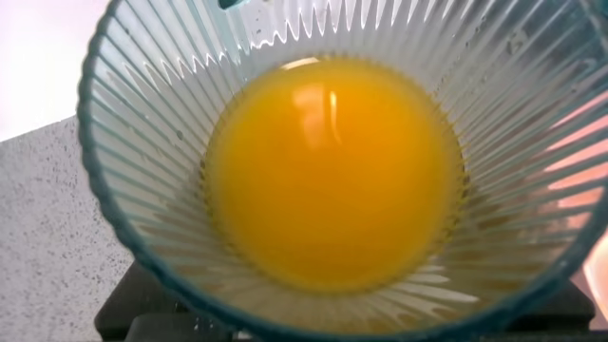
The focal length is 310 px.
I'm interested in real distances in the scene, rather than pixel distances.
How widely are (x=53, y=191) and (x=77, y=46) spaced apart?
0.533 feet

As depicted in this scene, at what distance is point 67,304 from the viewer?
0.946 ft

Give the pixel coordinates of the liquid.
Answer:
(332, 180)

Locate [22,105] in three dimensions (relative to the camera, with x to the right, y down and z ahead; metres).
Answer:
(-0.317, -0.074, 0.350)

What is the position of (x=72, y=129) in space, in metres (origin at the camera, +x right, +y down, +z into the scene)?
(-0.276, -0.049, 0.372)

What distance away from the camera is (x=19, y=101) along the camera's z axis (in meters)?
0.343

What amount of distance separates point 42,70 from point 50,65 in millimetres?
14

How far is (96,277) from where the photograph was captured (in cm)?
29.4

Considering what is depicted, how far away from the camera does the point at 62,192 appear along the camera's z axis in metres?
0.339

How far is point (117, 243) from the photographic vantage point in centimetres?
30.3

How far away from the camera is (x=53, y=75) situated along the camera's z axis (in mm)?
327

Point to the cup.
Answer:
(124, 218)

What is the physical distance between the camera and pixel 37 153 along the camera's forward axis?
36.8cm

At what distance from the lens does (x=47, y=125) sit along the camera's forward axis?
0.382m

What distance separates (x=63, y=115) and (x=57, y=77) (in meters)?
0.065
